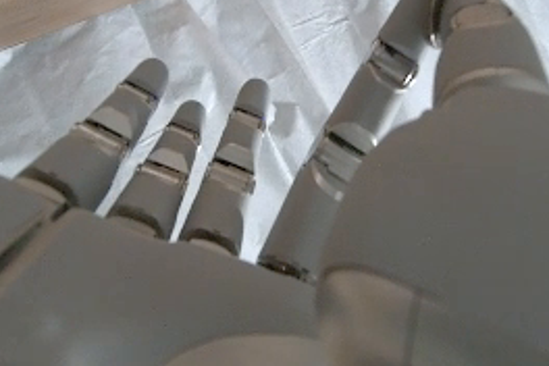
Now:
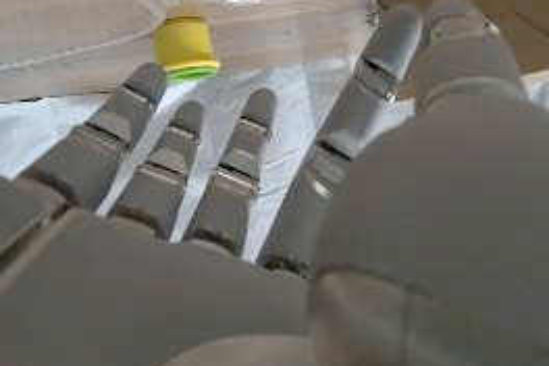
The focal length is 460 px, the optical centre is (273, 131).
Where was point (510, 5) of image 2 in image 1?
out of view
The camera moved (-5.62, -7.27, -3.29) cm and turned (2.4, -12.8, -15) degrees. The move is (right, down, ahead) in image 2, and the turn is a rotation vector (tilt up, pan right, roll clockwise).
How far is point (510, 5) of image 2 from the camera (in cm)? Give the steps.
In image 1: out of view, so can't triangulate
Depth ~ 30.1 cm
